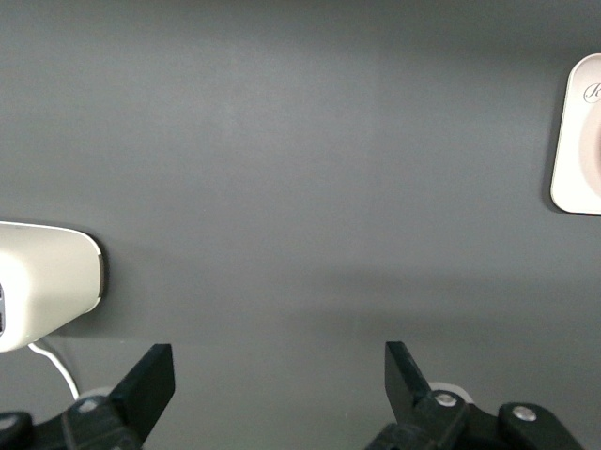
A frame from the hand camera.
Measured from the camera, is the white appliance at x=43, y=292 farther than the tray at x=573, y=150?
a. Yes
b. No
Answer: b. No
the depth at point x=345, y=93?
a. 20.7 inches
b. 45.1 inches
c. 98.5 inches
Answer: a. 20.7 inches
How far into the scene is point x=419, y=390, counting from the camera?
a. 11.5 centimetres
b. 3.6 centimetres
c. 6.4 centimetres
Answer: a. 11.5 centimetres
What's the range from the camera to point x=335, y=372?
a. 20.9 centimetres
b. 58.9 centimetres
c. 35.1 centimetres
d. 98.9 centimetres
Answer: b. 58.9 centimetres
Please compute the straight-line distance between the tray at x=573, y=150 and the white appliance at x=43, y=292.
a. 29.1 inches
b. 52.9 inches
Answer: a. 29.1 inches
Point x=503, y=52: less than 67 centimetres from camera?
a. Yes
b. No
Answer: a. Yes
